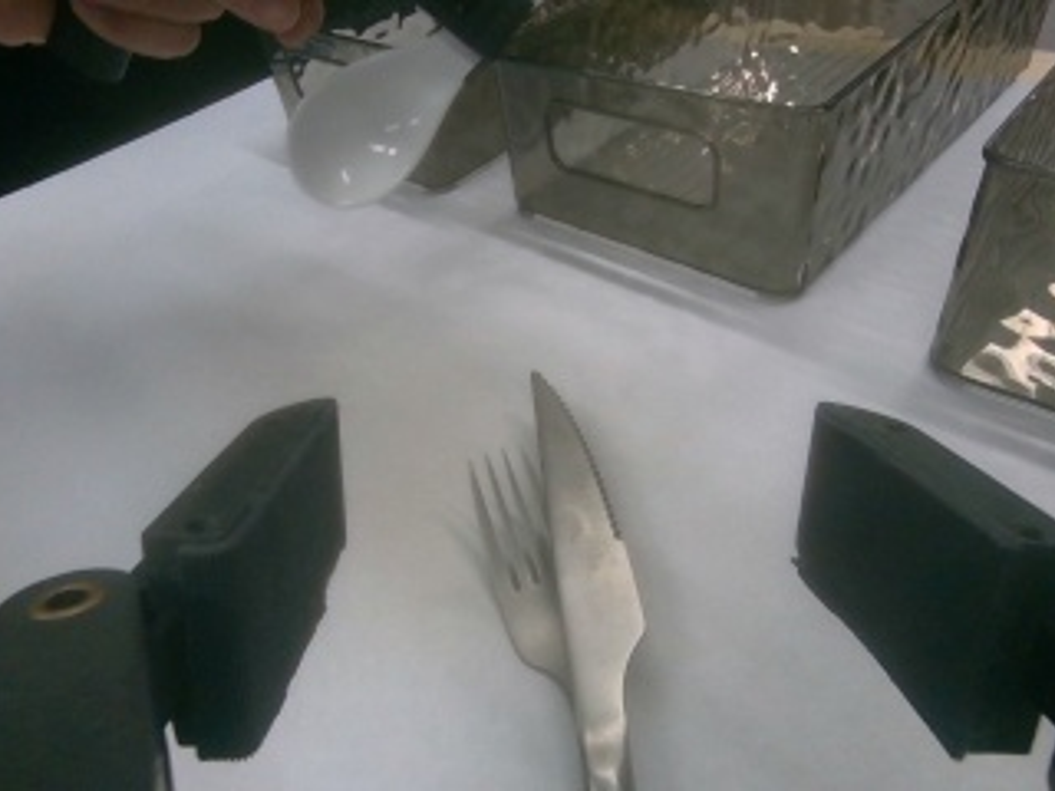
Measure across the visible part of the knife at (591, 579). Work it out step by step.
Physical span ≈ 2.0 cm
Edge pixels: (557, 585), (632, 574)
Span in the image = √((632 - 557)² + (585 - 574)²) = 76 px
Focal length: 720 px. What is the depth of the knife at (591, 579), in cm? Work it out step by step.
Distance = focal length × physical span / span in the image = 720 × 2.0 / 76 = 18.9 cm
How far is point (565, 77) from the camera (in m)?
0.283
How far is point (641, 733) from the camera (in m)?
0.173
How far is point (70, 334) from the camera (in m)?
0.343
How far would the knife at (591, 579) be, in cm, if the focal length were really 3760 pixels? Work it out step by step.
Distance = focal length × physical span / span in the image = 3760 × 2.0 / 76 = 98.9 cm
